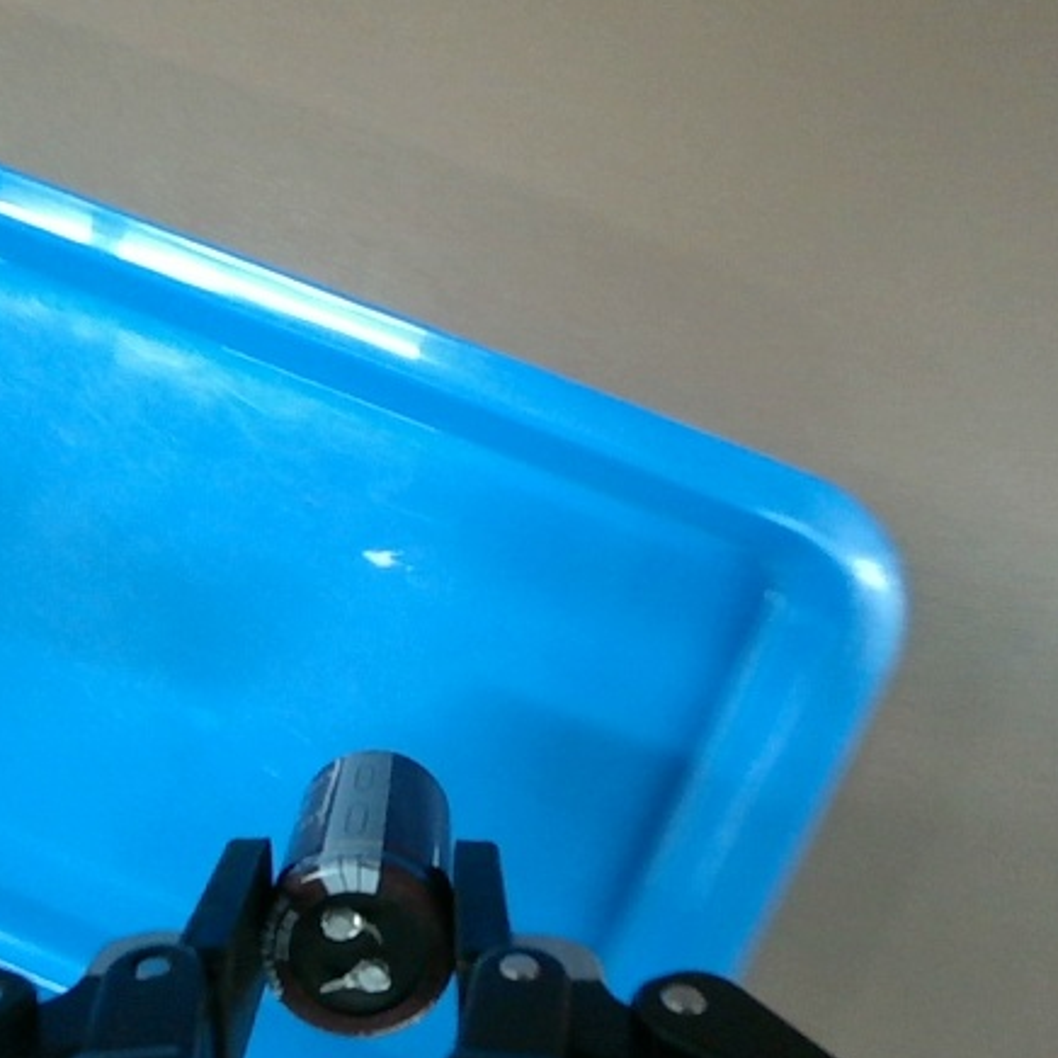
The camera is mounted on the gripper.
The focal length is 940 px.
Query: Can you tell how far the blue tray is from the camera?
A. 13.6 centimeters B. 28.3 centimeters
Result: B
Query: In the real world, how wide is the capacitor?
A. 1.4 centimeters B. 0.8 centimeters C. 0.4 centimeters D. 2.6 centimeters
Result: D
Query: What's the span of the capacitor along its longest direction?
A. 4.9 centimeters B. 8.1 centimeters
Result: A
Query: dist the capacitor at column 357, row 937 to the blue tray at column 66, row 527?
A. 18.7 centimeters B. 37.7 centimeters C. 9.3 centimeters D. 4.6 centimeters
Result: A
